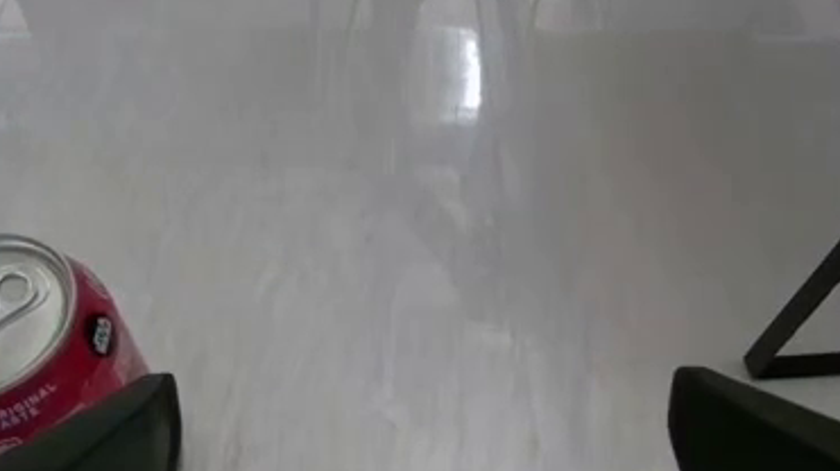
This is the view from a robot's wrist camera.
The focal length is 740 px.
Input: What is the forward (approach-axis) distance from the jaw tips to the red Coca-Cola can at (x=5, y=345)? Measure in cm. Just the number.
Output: 8.3
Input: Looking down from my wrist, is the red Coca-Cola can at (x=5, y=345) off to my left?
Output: yes
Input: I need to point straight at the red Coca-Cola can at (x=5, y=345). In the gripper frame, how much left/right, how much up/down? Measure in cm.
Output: 10.5 to the left and 2.6 down
